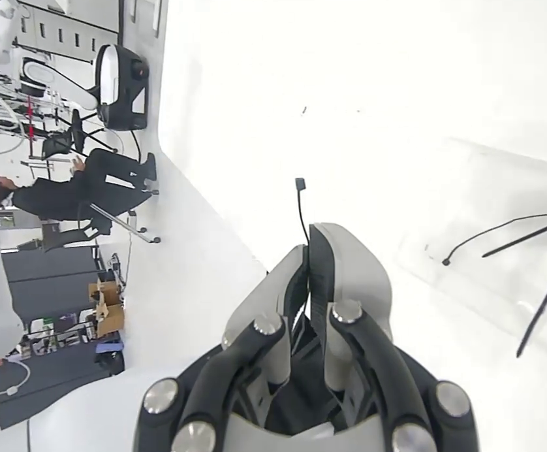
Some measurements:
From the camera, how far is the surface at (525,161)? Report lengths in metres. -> Approx. 0.167 m.
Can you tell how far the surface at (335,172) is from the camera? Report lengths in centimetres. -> Approx. 29.8 cm.
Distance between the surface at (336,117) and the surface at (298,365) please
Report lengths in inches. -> Approx. 25.4 in.
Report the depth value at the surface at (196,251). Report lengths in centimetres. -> Approx. 230.1 cm.
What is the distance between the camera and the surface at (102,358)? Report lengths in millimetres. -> Approx. 4624 mm.
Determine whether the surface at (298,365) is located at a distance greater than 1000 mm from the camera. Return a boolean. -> False
